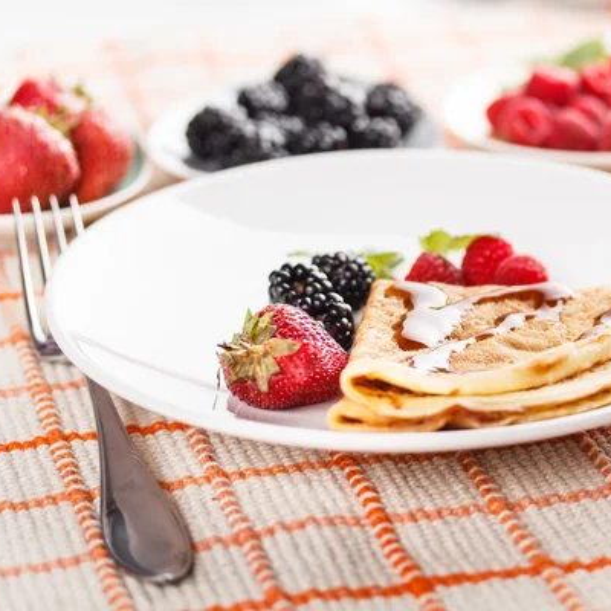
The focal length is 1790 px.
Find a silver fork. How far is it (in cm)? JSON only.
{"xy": [119, 462], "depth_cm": 56.6}
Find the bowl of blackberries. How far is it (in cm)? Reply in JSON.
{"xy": [287, 121], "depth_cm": 79.0}
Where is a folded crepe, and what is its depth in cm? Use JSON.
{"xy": [527, 347], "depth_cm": 59.6}
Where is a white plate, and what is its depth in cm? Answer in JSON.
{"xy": [327, 206], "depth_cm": 71.3}
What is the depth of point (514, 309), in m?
0.623
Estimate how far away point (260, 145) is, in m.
0.766
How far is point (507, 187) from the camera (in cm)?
71.8
